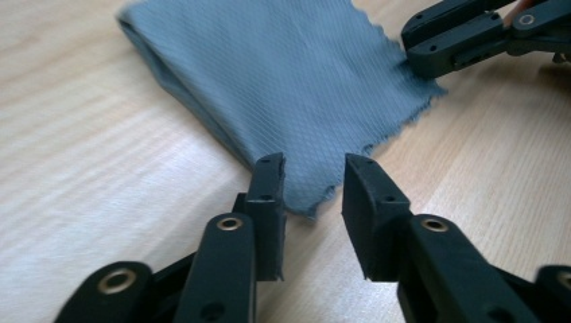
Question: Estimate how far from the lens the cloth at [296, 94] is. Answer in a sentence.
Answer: Seen from the camera, the cloth at [296, 94] lies at a depth of 13.9 centimeters.

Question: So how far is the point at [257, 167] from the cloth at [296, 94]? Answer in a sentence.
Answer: As the crow flies, the point at [257, 167] to the cloth at [296, 94] is 6.2 centimeters.

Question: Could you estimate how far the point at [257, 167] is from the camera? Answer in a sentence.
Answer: The point at [257, 167] is at a depth of 8.8 centimeters.

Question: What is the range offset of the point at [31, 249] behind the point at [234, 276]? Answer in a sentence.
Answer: Compared with the point at [234, 276], the point at [31, 249] is farther from the lens by 4.0 centimeters.

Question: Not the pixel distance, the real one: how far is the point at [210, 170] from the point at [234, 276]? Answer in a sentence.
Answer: The point at [210, 170] and the point at [234, 276] are 7.1 centimeters apart.

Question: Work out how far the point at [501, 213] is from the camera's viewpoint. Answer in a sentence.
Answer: The camera is separated from the point at [501, 213] by 14.2 centimeters.

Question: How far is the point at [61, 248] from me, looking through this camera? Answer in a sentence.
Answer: In this image, the depth of the point at [61, 248] is roughly 9.6 centimeters.

